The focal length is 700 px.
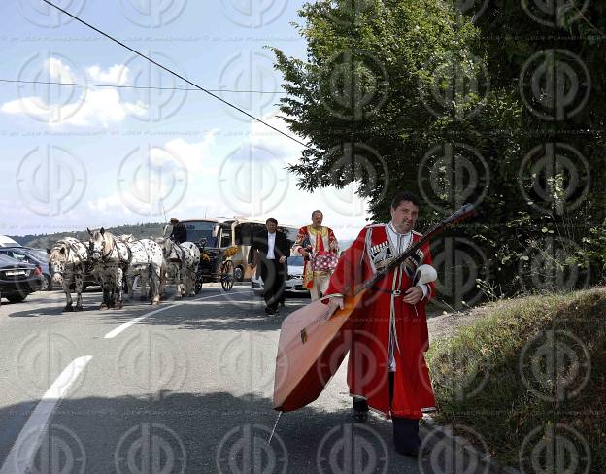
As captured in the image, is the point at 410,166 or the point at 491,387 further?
the point at 410,166

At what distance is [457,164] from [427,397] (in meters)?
8.78

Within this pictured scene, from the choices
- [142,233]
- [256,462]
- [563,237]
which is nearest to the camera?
[256,462]

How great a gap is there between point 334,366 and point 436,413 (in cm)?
142

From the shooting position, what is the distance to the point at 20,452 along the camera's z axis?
507cm

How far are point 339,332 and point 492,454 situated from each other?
141 cm

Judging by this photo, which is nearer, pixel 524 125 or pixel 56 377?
pixel 524 125

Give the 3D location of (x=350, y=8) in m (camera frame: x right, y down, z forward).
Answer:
(1.14, -5.52, 16.80)

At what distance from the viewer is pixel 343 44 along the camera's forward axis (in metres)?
16.3

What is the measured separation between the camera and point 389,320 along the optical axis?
17.4 ft

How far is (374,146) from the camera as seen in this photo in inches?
611

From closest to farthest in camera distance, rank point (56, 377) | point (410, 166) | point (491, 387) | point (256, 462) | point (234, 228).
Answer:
point (256, 462)
point (491, 387)
point (56, 377)
point (410, 166)
point (234, 228)

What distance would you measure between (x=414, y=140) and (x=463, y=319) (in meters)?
4.61

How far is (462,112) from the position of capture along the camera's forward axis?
43.5 ft

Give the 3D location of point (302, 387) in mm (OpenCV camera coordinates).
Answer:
(-4, 1102, 5113)

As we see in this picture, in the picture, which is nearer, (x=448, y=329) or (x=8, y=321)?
(x=448, y=329)

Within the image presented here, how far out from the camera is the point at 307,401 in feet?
17.7

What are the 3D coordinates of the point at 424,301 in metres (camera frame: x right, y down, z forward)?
(0.94, 0.50, 5.40)

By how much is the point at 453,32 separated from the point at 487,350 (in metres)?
9.56

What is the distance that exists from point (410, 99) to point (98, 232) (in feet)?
27.1

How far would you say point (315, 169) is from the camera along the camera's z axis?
1961 centimetres

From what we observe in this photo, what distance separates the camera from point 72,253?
17.0 metres

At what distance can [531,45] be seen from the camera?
5844 mm
